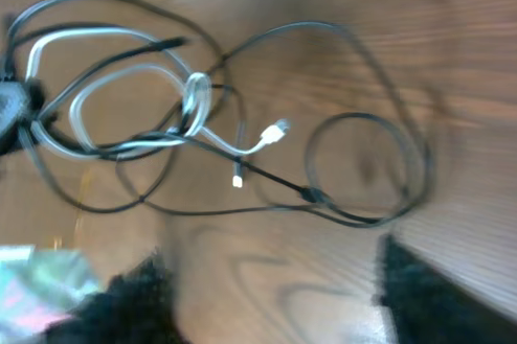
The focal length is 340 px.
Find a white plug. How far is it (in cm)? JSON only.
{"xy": [273, 133], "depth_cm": 43.9}
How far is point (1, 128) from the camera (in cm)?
25.4
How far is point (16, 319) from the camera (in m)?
0.928
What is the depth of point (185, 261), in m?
0.557
